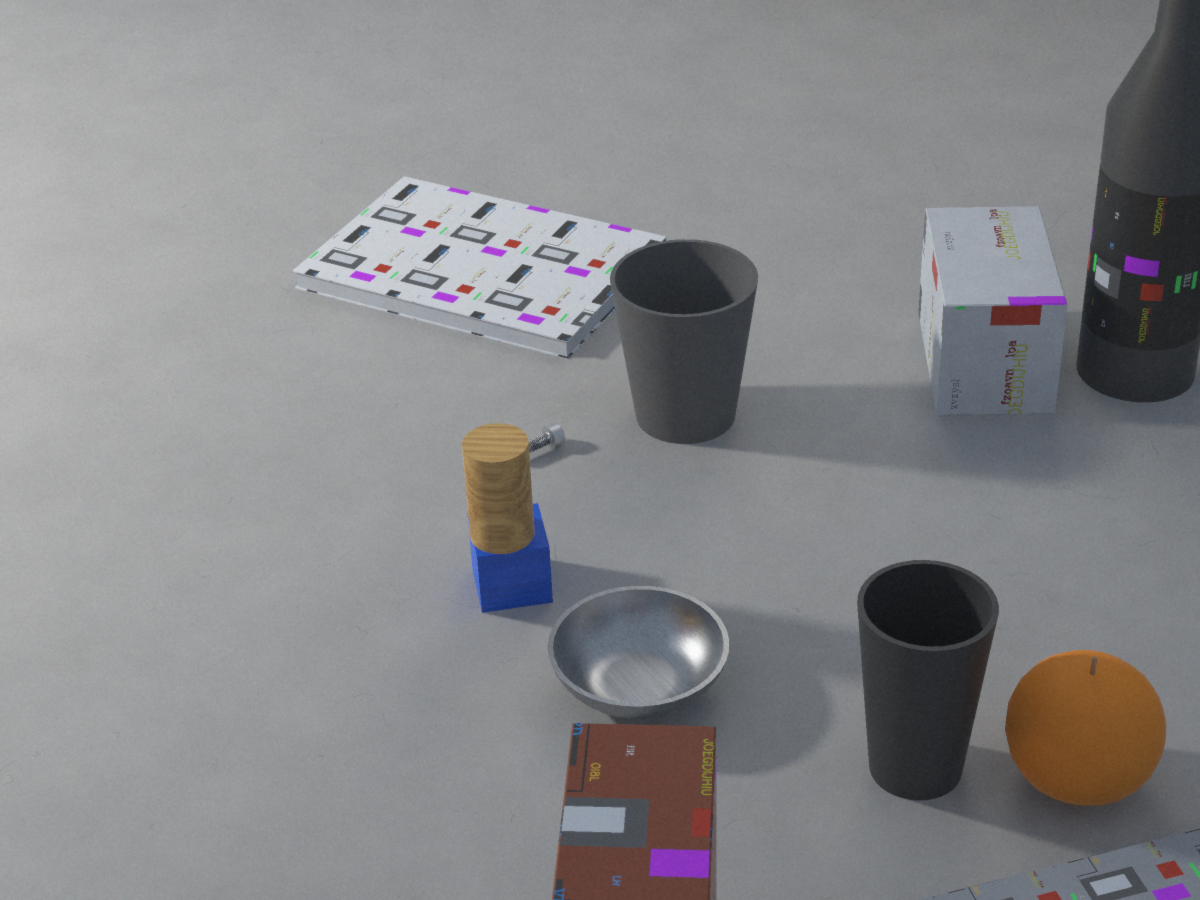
Along the optical axis, the book @ (476, 265) is offset behind the bowl @ (638, 651) by 32 cm.
The vector from the cup @ (923, 680) to the bowl @ (638, 651) has a length of 20 cm.
The distance of the book @ (476, 265) from the surface at (1138, 174) is about 47 cm.
The estimated depth of the cup @ (923, 680) from the camera is 101 cm.
As the crow flies, the bolt @ (548, 438) to the surface at (306, 502) is 16 cm.
The bolt @ (548, 438) lies at roughly 132 cm from the camera.
Of the surface at (640, 229) and the surface at (1138, 174), nearest the camera position is the surface at (1138, 174).
